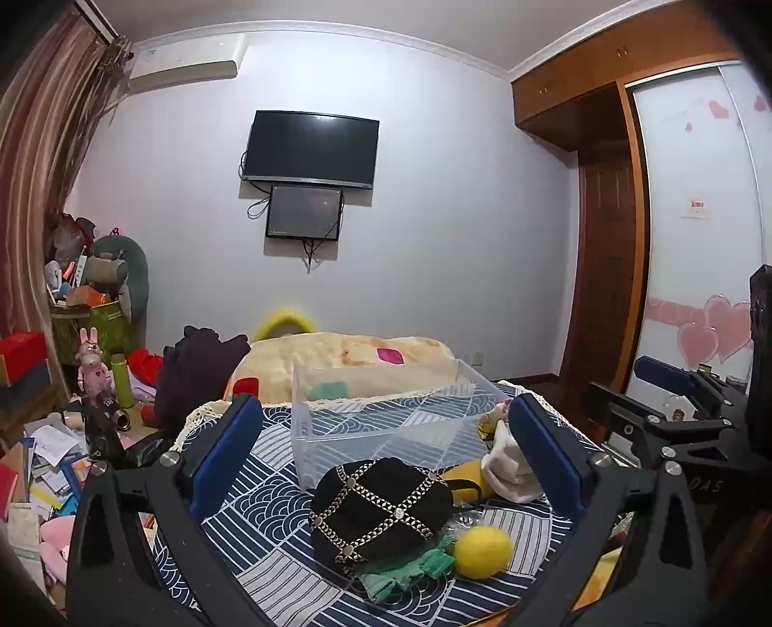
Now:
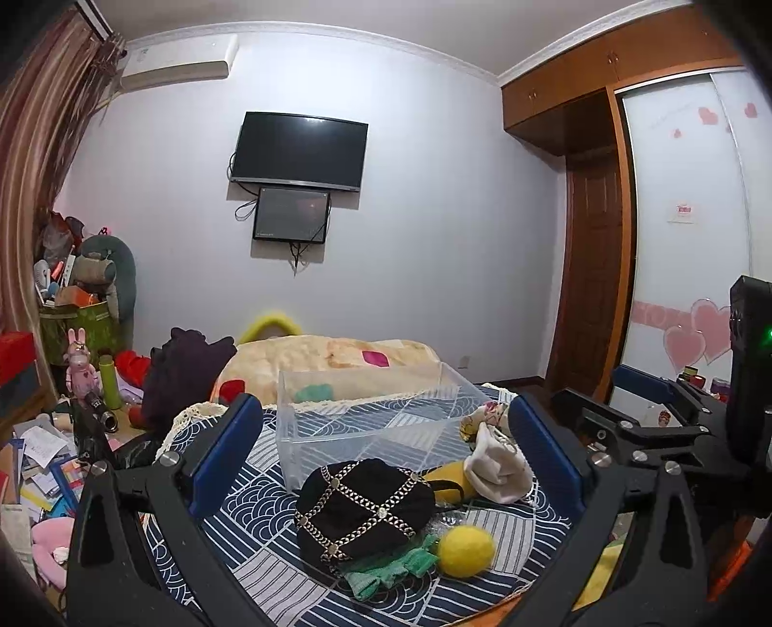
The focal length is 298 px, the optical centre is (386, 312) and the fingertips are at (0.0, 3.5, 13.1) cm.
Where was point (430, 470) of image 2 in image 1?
[447, 469]
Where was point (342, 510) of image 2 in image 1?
[358, 510]
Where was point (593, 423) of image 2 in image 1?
[621, 417]
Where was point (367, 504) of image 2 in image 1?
[384, 504]
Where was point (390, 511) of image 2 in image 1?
[407, 511]
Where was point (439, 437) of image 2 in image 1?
[456, 436]
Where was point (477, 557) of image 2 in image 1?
[493, 558]
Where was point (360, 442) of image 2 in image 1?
[376, 441]
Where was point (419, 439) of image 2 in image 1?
[436, 437]
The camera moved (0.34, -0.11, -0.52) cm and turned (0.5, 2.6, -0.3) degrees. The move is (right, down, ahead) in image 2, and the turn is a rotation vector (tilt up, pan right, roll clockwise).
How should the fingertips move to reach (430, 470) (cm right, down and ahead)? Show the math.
Same point in image 1: (447, 469)
Lens distortion: too large to triangulate
Depth ≈ 30.3 cm
Right of the camera ≈ 5.0 cm
Down from the camera ≈ 18.1 cm
From the fingertips = (right, down, depth) - fingertips = (5.0, 18.1, 30.3) - (0.0, 3.5, 13.1) = (5.0, 14.6, 17.2) cm
Would closing now pinch that exact spot? no
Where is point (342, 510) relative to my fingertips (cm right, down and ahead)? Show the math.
Same point in image 1: (358, 510)
Lens distortion: too large to triangulate
Depth ≈ 19.1 cm
Right of the camera ≈ -3.4 cm
Down from the camera ≈ 15.3 cm
From the fingertips = (right, down, depth) - fingertips = (-3.4, 15.3, 19.1) - (0.0, 3.5, 13.1) = (-3.4, 11.8, 6.0) cm
Would closing now pinch that exact spot? no
